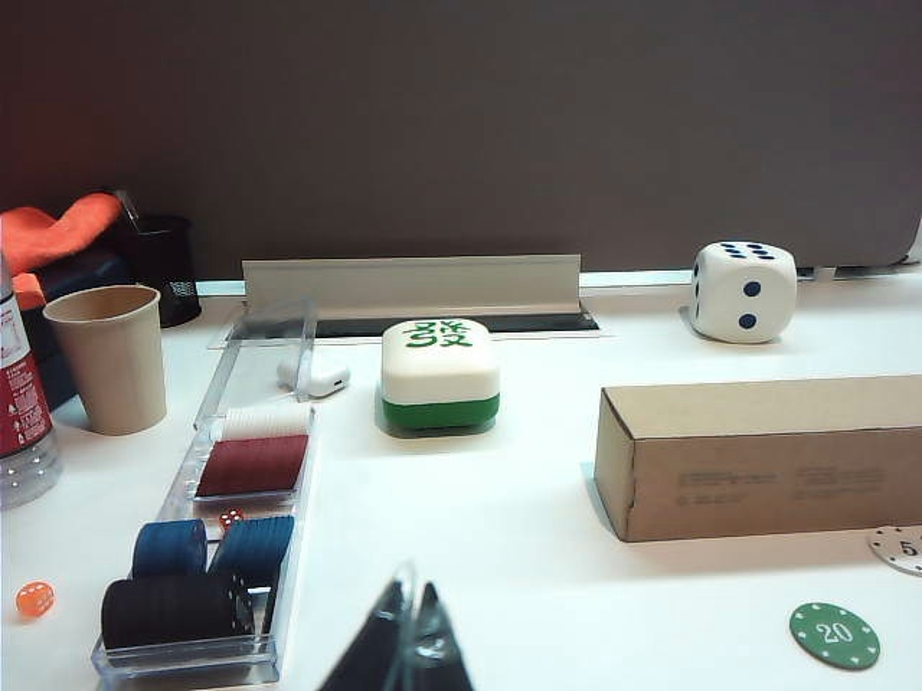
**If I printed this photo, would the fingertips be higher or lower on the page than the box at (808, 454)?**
lower

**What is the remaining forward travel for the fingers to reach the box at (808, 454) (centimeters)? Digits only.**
22.2

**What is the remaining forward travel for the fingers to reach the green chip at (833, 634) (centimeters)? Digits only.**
14.1

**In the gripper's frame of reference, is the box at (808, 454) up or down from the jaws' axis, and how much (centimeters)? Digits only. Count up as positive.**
-14.5

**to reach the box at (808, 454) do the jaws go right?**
yep

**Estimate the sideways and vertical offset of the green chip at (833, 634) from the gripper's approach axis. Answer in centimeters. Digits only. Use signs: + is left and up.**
[-17.6, -18.7]

